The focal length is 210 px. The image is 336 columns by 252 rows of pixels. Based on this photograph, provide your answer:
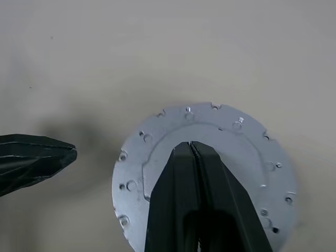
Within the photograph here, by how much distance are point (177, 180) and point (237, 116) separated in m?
0.06

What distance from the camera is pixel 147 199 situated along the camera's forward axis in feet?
0.31

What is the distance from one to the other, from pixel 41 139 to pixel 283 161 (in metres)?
0.14

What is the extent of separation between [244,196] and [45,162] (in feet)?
0.40

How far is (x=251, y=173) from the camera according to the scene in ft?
0.32

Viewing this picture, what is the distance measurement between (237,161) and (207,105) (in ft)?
0.11

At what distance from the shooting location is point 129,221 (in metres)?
0.09

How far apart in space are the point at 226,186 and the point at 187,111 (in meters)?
0.06

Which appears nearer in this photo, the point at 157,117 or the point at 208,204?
the point at 208,204

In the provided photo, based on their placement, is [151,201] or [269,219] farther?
[269,219]

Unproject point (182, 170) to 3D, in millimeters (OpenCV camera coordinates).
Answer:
(6, 15, 68)

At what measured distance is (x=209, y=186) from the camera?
61 mm

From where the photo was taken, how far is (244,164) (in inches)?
3.88

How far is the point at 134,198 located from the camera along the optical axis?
0.10 m

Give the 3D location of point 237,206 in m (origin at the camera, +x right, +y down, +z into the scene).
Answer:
(0.021, 0.023, 0.058)

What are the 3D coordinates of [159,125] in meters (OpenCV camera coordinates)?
(-0.003, -0.001, 0.113)

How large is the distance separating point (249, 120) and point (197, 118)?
0.090ft

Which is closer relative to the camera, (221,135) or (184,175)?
(184,175)

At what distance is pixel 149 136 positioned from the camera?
11.1 centimetres

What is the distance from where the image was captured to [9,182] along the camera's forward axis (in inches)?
4.68

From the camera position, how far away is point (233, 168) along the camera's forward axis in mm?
98
